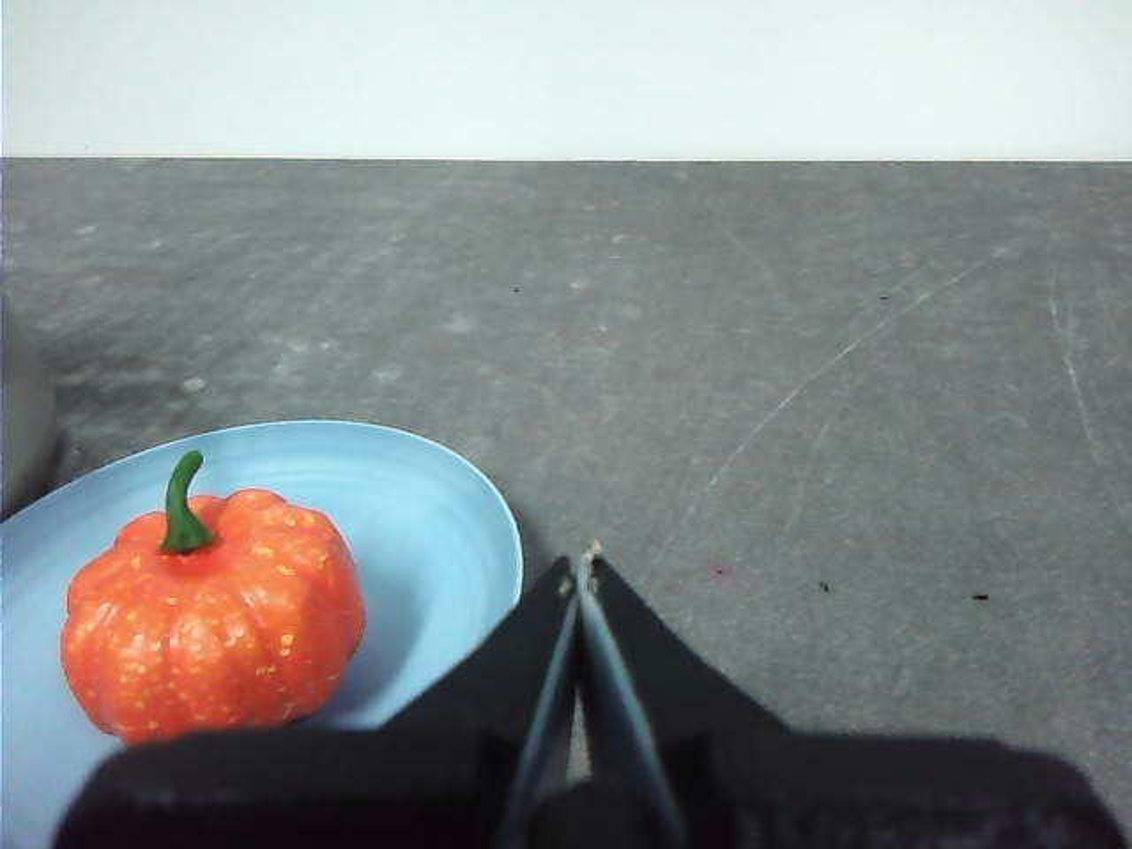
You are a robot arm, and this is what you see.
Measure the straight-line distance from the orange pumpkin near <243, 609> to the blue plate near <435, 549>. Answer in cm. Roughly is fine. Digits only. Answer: 10
